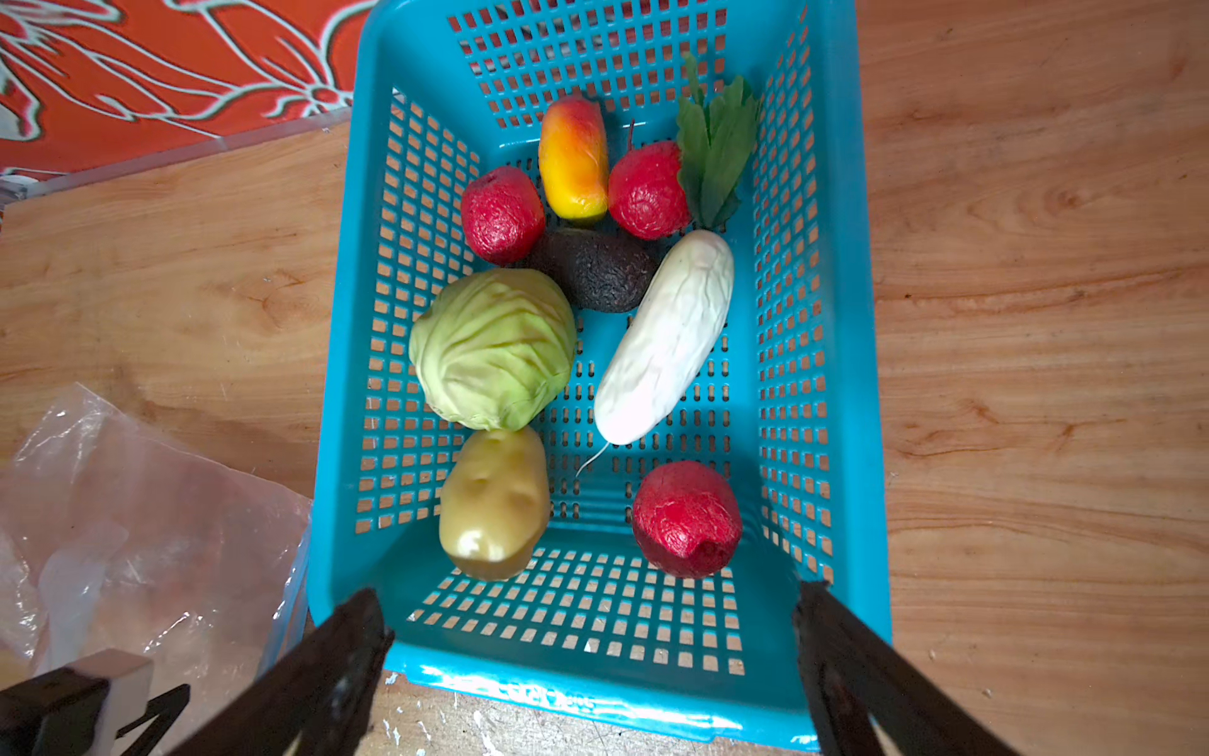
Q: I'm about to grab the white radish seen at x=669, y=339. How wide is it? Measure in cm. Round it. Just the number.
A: 5
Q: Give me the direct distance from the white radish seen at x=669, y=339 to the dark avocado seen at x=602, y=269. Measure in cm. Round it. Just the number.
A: 6
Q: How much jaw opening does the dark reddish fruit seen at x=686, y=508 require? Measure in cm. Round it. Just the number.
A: 6
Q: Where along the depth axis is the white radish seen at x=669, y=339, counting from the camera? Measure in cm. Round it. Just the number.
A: 24
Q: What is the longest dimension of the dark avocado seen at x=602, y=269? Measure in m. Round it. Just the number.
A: 0.09
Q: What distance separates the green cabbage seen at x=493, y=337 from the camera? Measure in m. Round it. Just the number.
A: 0.22
